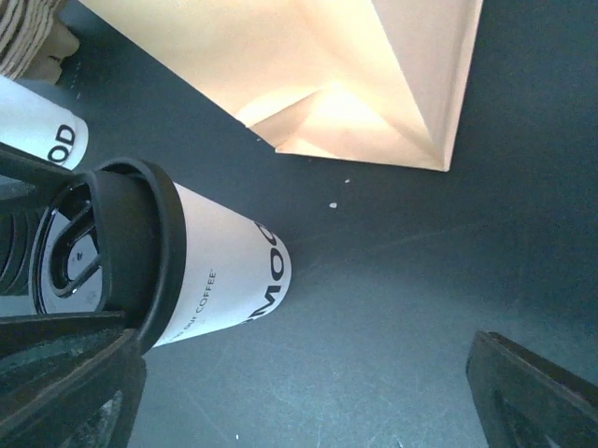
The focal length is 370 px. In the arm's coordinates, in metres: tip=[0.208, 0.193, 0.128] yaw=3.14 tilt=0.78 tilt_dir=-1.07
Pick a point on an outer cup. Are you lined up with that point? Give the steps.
Outer cup: pixel (40, 128)
Where the gripper would land, going straight down: (399, 326)
Offset right in the image: about -0.300 m
Offset up in the image: about 0.168 m
Image right, in the arm's axes = (cos(yaw), sin(yaw)) = (cos(3.14), sin(3.14)) = (-1.000, 0.002)
Image up, in the arm's axes = (-sin(yaw), cos(yaw)) = (-0.002, -1.000)
Move = offset right * image right + offset up * image up = -0.300 * (-1.000, 0.002) + 0.168 * (-0.002, -1.000) = (0.300, -0.169) m
Target = tip + move = (0.208, 0.193) + (0.300, -0.169) = (0.508, 0.024) m
Length of the move = sqrt(0.300^2 + (-0.169)^2) = 0.344 m
Lined up (within 0.02 m)? 0.344 >= 0.02, so no
